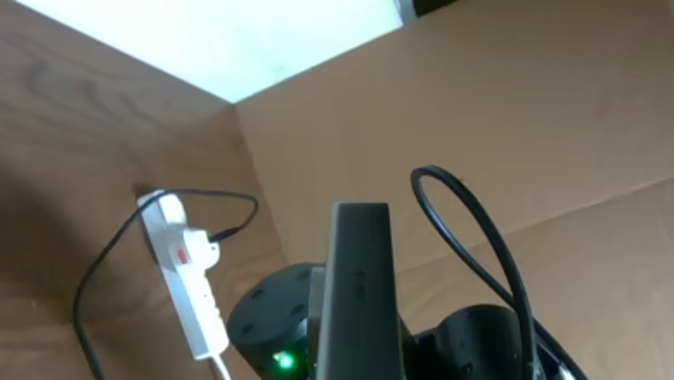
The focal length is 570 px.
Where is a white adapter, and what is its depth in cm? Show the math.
Location: (184, 250)
Edge pixels: (166, 194), (223, 349)
Size in pixels = sqrt((223 - 166)^2 + (349 - 194)^2) = 165 px
Real size ≈ 20.3 cm
Distance = focal length * real size / size in pixels = 570 * 20.3 / 165 = 70.1 cm
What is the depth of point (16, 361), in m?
0.437
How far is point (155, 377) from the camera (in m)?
0.599
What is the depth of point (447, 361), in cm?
29.3
